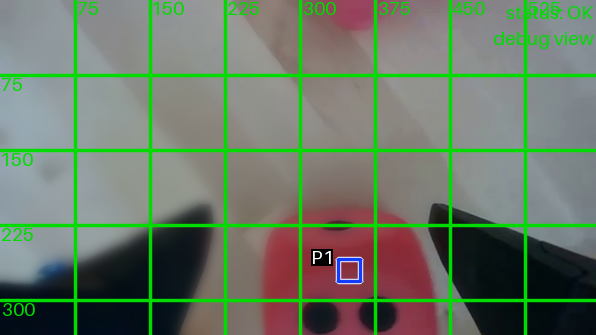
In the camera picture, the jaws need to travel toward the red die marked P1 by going down.
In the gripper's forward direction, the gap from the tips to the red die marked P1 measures 7 mm.
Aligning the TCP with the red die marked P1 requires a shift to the right.
